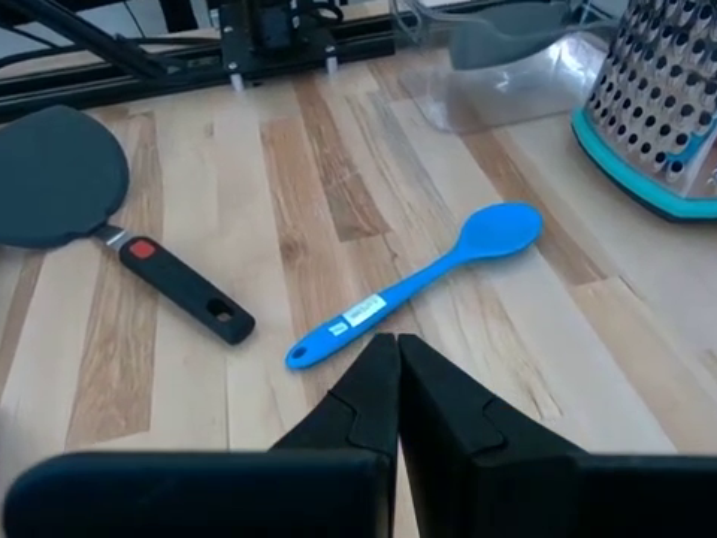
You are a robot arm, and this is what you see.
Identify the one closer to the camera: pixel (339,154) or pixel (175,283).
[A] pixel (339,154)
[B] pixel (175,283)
[B] pixel (175,283)
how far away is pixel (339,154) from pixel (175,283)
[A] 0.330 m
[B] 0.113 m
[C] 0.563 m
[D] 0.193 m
[D] 0.193 m
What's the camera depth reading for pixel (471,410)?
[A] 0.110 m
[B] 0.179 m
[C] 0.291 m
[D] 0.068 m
[D] 0.068 m
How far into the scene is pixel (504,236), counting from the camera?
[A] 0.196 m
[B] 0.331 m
[B] 0.331 m
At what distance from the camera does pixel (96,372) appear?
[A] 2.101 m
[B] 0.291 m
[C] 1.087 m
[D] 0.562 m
[B] 0.291 m
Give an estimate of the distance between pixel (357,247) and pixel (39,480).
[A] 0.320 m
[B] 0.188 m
[A] 0.320 m
